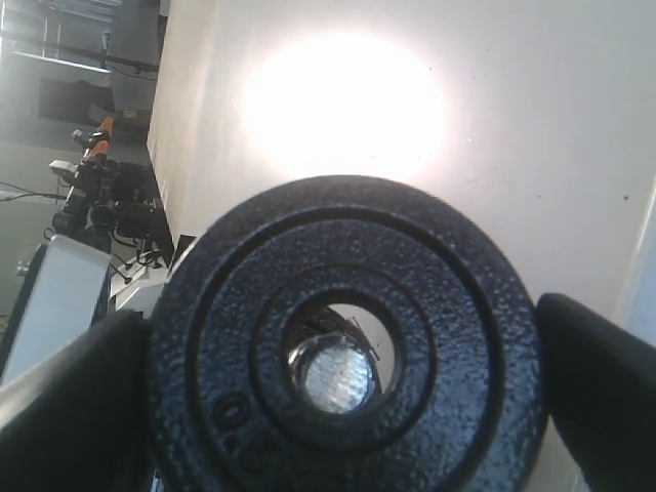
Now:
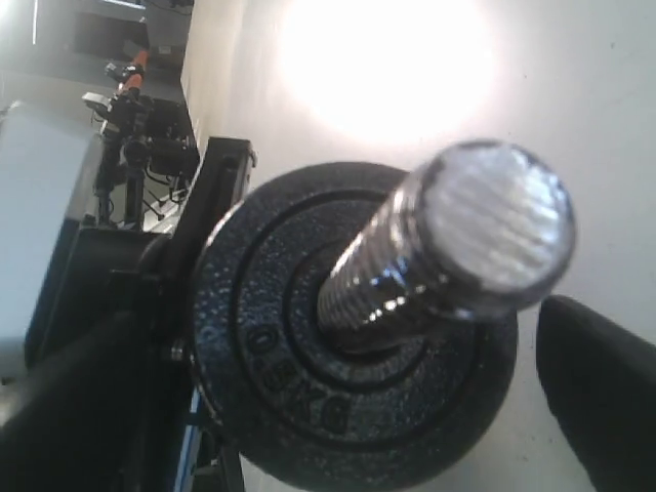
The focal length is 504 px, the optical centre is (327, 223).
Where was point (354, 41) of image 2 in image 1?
[301, 116]
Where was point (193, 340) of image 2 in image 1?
moved
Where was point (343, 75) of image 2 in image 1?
[294, 144]
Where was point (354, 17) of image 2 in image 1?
[301, 96]
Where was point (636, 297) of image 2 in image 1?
hidden
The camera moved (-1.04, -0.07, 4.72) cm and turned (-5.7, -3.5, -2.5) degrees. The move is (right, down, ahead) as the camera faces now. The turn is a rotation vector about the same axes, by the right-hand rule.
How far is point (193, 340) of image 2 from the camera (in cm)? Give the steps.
Same point in image 1: it moved, so can't triangulate
Depth: about 9.4 cm
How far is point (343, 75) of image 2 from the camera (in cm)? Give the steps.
Same point in image 1: (294, 144)
Lens distortion: small
Without the rotation = (294, 144) rotated by (5.7, 3.5, 2.5) degrees = (329, 91)
Disparity in y = 91 - 75 = 16 px
Pixels from centre = 91 - 223 = -132 px
Depth = (focal length * move down - pixels from centre * move ahead) / disparity = (504 * (-0.07) - (-132) * 4.72) / 16 = (-35.28 - (-623.04)) / 16 = 587.76 / 16 = 36.7 cm
